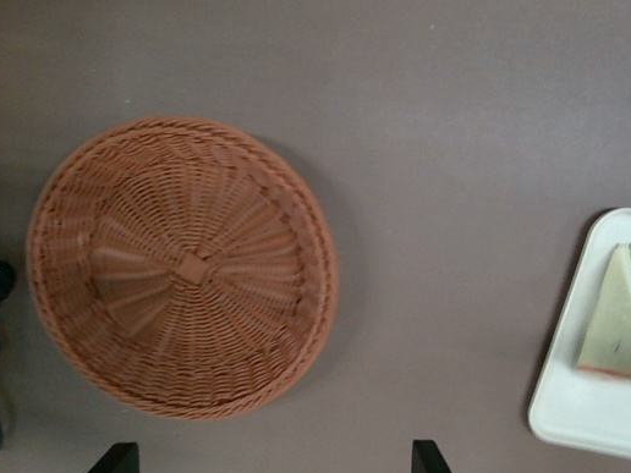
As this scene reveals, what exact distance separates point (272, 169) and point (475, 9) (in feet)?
0.789

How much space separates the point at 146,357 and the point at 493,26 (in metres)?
0.477

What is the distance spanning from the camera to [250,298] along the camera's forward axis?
0.486 m

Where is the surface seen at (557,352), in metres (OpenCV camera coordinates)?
(0.258, 0.124, 0.485)

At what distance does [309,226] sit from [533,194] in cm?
22.8

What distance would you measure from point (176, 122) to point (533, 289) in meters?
0.384

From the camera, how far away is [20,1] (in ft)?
1.548

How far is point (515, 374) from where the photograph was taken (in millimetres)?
497

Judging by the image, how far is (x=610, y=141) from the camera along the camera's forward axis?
0.449 metres

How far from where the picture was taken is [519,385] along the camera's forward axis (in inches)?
19.64

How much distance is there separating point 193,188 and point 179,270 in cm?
8.4

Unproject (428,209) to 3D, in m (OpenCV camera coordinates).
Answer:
(0.114, -0.027, 0.474)

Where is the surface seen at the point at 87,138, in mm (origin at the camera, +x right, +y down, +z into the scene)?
(-226, -96, 489)

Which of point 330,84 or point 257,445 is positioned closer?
point 330,84

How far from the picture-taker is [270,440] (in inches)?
20.91

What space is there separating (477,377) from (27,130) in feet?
1.738

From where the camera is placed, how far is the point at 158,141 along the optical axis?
439 millimetres

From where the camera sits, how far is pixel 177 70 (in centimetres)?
47.0

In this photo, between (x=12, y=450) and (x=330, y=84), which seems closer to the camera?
(x=330, y=84)

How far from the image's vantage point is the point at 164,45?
0.468 m

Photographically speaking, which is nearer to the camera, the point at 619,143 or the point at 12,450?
the point at 619,143
